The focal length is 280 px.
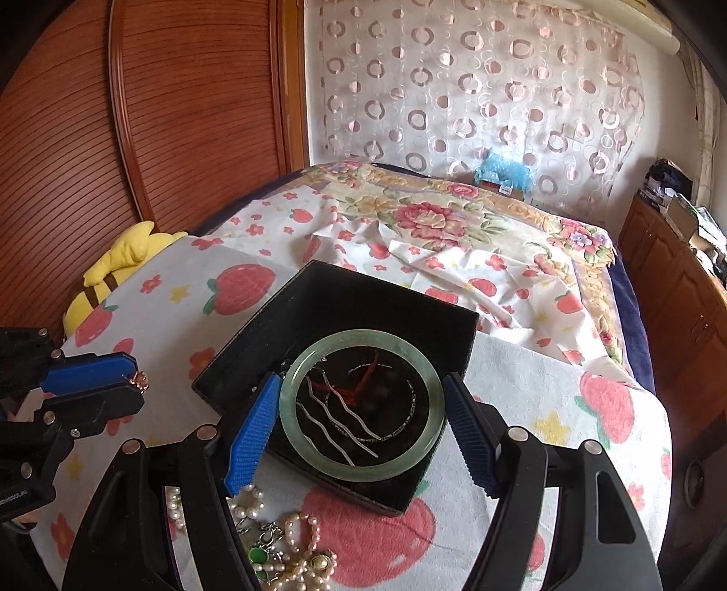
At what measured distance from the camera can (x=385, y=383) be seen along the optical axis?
7.14 inches

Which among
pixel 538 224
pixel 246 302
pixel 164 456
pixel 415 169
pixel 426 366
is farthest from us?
pixel 415 169

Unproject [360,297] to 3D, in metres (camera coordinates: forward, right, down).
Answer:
(0.200, -0.001, -0.007)

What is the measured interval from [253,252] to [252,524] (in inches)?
26.51

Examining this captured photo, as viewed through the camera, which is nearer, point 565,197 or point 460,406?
point 460,406

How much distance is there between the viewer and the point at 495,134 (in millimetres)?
1415

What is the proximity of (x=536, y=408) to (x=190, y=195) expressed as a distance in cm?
105.8

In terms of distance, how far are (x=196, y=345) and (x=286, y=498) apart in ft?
0.512

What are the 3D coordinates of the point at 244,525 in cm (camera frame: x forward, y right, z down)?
(12.0, -7.2, 13.3)

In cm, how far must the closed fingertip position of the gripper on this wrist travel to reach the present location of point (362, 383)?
5.5

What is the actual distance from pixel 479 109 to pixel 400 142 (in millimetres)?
620

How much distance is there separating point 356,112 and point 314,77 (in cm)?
46.5

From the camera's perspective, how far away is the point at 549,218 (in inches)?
37.70

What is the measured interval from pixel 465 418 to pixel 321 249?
2.100 feet

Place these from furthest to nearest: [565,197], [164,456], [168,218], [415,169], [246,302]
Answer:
[415,169]
[565,197]
[168,218]
[246,302]
[164,456]

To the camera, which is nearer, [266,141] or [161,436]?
[161,436]

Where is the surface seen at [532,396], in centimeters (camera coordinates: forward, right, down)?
(18.1, 13.2, 7.0)

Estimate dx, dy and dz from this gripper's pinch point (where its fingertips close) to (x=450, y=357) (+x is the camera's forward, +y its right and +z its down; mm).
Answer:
(47, 57, -3)

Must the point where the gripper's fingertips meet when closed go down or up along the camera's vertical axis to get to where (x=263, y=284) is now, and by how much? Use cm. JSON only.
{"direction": "up", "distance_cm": 5.9}

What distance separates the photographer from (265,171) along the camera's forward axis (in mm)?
1083

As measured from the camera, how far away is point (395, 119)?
1.613 meters

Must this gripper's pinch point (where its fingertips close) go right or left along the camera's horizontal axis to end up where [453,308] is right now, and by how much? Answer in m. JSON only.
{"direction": "right", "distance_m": 0.056}

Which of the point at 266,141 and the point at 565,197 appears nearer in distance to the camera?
the point at 266,141

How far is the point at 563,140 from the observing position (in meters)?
1.183

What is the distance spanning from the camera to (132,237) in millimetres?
445

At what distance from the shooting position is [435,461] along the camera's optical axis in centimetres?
15.5

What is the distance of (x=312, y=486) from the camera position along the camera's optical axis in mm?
144
